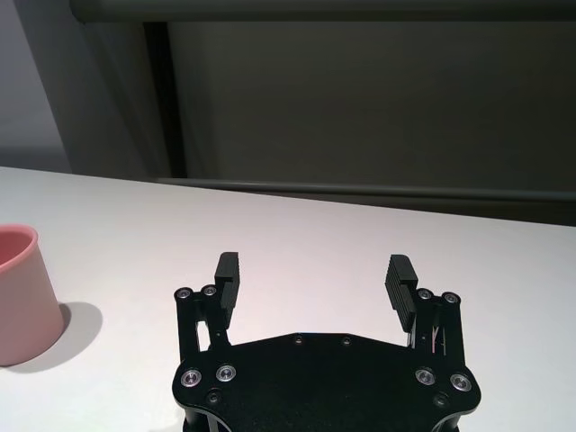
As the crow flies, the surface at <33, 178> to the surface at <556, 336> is 66.4 cm.
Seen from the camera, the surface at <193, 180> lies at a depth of 81.6 cm.
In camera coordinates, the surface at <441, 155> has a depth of 90.4 cm.
